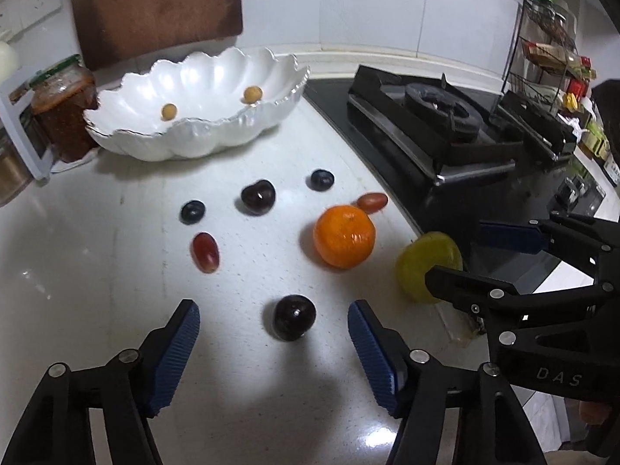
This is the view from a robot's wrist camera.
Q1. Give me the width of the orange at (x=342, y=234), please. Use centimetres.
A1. 4.3

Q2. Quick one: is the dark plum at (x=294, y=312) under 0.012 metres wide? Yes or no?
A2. No.

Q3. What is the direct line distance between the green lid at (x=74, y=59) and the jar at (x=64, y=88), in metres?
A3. 0.044

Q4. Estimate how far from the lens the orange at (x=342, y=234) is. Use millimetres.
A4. 169

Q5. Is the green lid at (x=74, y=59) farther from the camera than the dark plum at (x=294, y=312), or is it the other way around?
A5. green lid

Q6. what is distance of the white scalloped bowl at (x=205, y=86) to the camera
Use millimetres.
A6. 377

